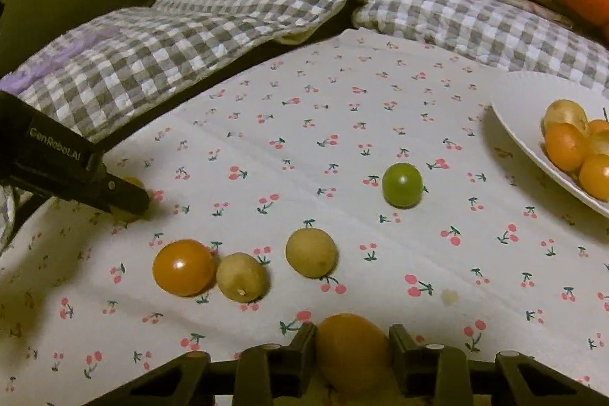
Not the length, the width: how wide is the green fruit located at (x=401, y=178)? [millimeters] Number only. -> 25
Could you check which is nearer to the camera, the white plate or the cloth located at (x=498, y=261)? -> cloth
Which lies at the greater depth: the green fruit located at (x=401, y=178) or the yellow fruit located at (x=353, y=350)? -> green fruit
